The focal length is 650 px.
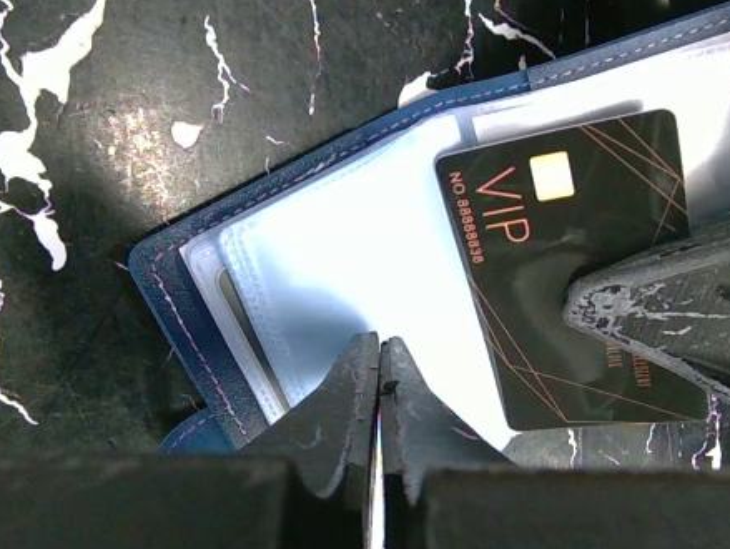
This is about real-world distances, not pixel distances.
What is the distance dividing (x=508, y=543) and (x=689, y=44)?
13.5 cm

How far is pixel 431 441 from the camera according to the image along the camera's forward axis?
8.5 cm

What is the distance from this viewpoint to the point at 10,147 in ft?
0.385

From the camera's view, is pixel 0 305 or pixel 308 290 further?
pixel 308 290

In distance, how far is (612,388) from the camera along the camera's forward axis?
16.4cm

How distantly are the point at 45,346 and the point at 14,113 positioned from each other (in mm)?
44

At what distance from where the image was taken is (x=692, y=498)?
3.2 cm

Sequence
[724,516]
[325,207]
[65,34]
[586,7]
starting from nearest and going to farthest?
[724,516]
[65,34]
[325,207]
[586,7]

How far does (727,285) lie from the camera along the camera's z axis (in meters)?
0.137

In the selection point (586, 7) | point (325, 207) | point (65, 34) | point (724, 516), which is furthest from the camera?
point (586, 7)

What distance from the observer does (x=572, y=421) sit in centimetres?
17.1

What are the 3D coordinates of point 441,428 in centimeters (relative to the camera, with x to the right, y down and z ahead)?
(1.1, 2.1, 9.0)

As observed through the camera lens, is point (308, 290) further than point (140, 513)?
Yes

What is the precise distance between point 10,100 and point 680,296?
0.141m

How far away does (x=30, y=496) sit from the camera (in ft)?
0.109

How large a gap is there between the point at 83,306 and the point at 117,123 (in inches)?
1.44

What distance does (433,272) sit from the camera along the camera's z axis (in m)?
0.159

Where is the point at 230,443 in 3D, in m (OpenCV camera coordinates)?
(-0.031, 0.039, 0.149)

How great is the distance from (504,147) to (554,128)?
0.012 m

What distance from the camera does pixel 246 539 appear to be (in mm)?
32

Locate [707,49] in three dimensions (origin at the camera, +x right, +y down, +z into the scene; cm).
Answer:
(7.3, -4.8, 13.4)

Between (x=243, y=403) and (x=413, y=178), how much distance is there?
0.064 m

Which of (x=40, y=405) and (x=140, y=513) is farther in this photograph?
(x=40, y=405)
